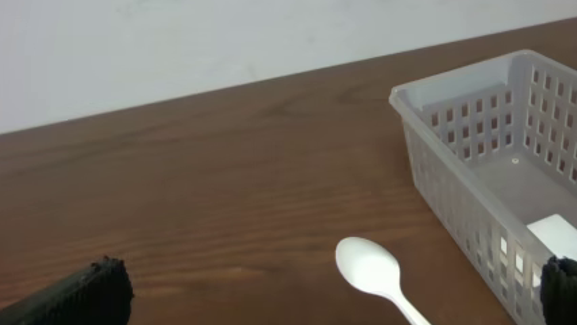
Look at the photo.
Is the spoon on the gripper's right or left side?
A. right
B. left

A

How far in the gripper's pointing direction does the spoon lie beyond the fingertips?
A. 17 cm
B. 8 cm

A

Am I, at my fingertips, closer than 14 cm to the white basket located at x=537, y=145?
A. No
B. Yes

A

